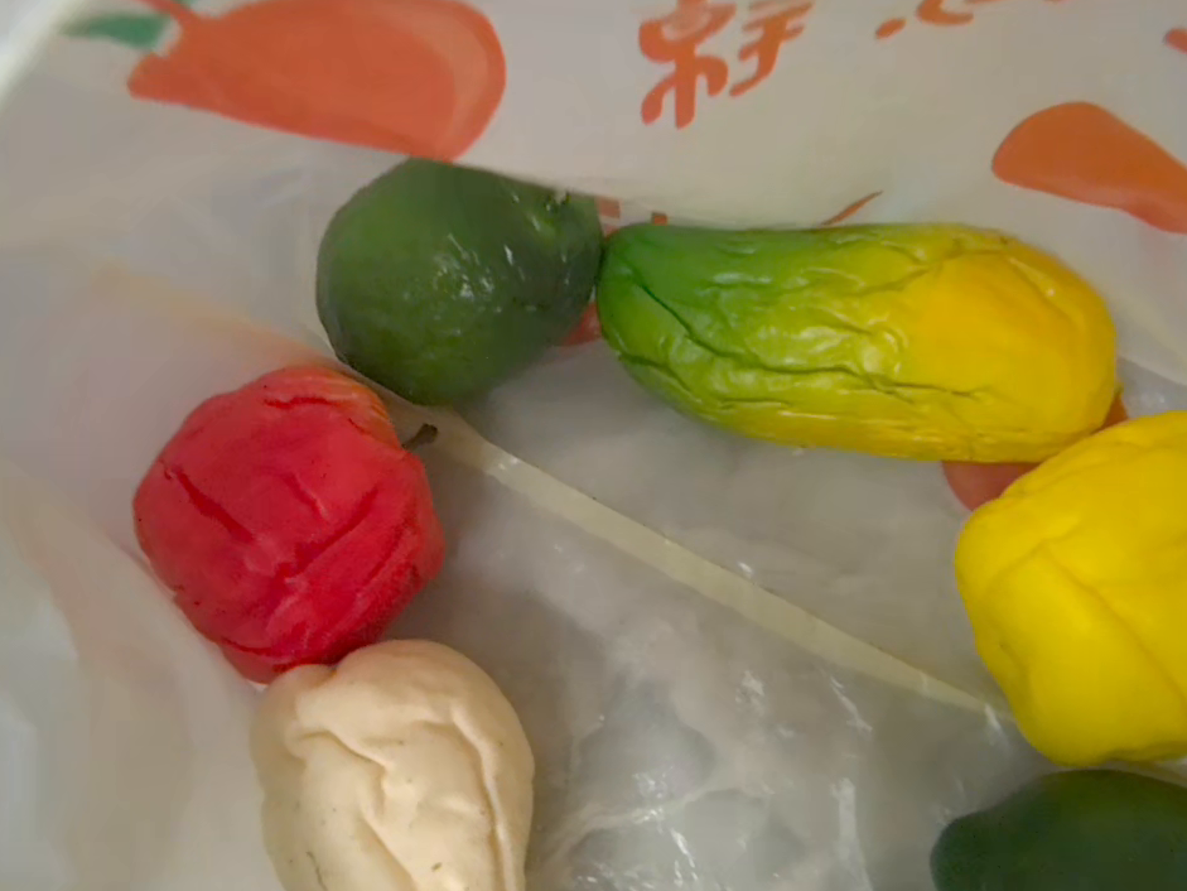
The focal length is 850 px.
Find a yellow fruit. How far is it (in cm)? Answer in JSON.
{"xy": [1108, 557], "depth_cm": 16.3}
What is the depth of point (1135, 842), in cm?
15.7
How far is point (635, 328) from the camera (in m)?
0.22
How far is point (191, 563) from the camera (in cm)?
19.3
